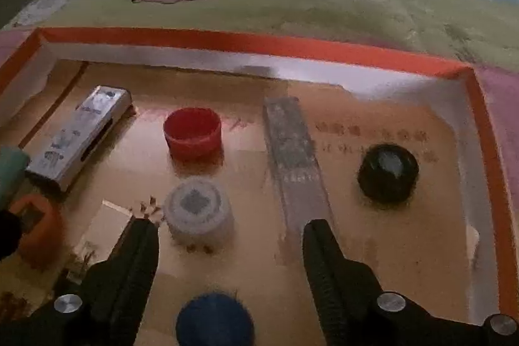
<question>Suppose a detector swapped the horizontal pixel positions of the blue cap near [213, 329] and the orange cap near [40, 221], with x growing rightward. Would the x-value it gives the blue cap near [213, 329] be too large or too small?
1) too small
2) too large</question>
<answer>1) too small</answer>
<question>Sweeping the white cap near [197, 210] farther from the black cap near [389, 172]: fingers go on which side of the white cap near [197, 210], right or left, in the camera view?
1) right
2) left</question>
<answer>1) right</answer>
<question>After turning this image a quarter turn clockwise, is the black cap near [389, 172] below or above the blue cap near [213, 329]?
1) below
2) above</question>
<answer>1) below</answer>
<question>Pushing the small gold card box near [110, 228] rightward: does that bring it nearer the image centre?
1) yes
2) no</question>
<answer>1) yes</answer>
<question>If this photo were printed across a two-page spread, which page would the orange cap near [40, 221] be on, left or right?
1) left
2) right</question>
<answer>1) left</answer>
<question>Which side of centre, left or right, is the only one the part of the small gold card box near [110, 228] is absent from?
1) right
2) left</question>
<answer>1) right</answer>
